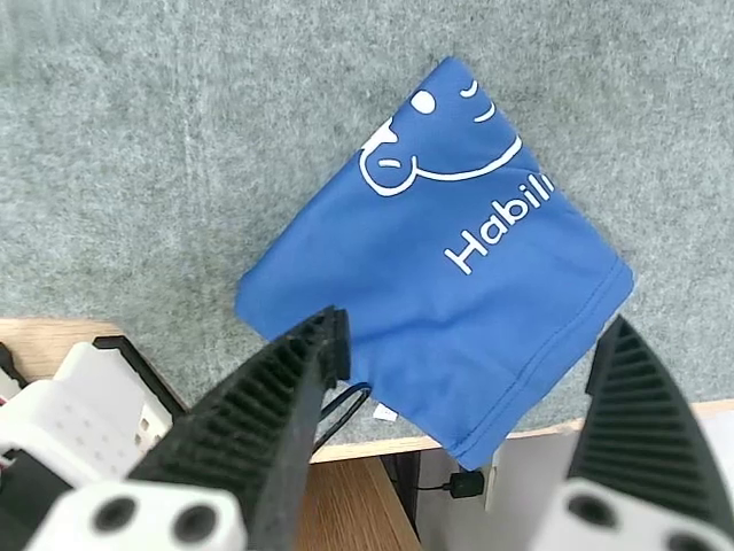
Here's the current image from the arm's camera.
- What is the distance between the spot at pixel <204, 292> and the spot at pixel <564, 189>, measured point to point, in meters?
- That's roughly 0.205 m.
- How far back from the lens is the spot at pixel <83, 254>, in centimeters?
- It's roughly 24.3 cm from the lens.
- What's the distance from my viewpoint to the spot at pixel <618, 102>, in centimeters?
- The camera is 28.9 cm from the spot at pixel <618, 102>.
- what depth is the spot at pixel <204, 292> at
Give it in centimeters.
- Estimated at 26.1 cm.
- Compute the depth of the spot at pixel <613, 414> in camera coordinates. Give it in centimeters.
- About 9.5 cm from the camera.
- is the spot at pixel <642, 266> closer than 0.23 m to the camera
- nope
